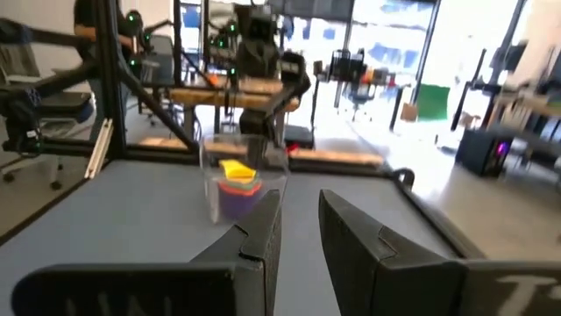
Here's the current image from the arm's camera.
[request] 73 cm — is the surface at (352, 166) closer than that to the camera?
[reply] No.
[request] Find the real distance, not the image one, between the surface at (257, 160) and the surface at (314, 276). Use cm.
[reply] 27.5 cm.
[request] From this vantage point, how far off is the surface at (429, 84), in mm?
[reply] 4099 mm.
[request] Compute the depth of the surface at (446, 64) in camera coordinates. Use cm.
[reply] 414.9 cm.
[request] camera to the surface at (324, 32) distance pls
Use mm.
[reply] 3981 mm.
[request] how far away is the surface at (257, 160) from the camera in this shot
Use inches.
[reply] 25.1 in.
